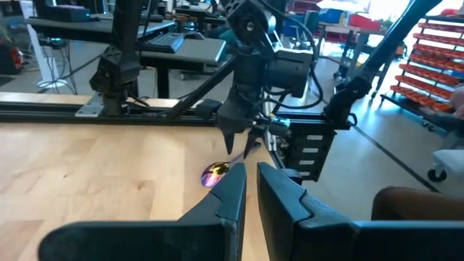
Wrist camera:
1. Give me the fingertip distance to the rainbow spoon.
(A) 52.5 cm (B) 33.5 cm (C) 128.5 cm (D) 82.1 cm
B
